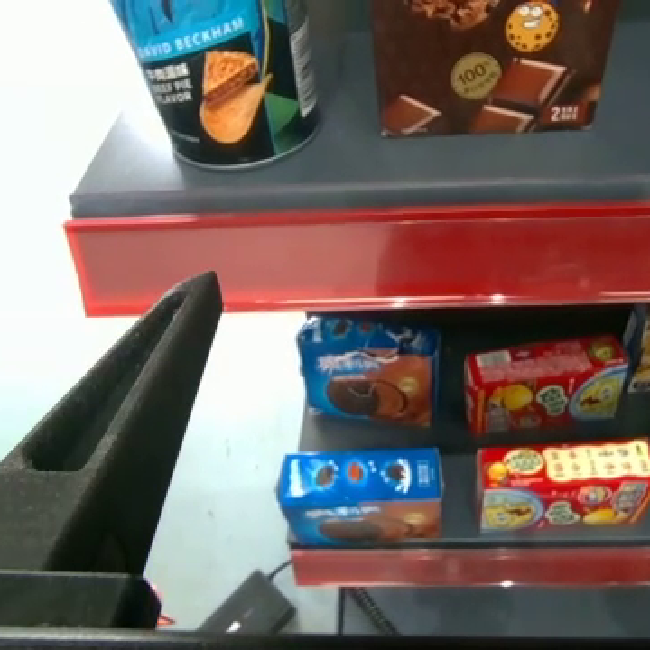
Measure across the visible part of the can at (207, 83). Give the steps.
Real size ≈ 6.3 cm
Edges: (147, 83), (313, 83)
Size in the image = 313 - 147 = 166 px
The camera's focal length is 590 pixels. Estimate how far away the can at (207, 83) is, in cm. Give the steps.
Distance from the camera = focal length * real size / size in the image = 590 * 6.3 / 166 = 22.4 cm
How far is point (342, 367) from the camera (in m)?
0.580
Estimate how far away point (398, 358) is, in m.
0.563
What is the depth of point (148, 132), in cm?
26.3
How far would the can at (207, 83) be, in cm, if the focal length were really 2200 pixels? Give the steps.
Distance from the camera = focal length * real size / size in the image = 2200 * 6.3 / 166 = 83.5 cm
